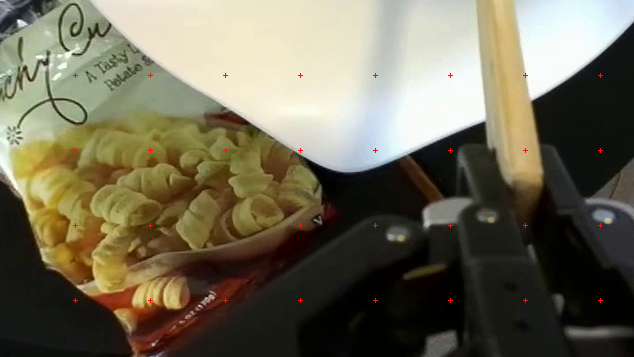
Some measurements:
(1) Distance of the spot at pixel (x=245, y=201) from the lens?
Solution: approx. 499 mm
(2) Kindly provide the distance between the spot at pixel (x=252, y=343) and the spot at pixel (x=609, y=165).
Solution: approx. 440 mm
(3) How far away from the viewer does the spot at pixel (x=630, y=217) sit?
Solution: approx. 122 mm
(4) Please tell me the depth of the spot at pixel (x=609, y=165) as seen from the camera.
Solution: approx. 468 mm
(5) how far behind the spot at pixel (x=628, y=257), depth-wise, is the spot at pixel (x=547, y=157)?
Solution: approx. 49 mm
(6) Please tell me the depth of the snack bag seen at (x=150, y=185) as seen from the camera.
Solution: approx. 469 mm
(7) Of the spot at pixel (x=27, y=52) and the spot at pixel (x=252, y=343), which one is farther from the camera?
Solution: the spot at pixel (x=27, y=52)
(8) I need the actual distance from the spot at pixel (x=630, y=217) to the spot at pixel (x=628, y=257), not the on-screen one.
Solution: approx. 22 mm
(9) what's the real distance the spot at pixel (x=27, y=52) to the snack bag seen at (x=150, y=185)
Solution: approx. 116 mm
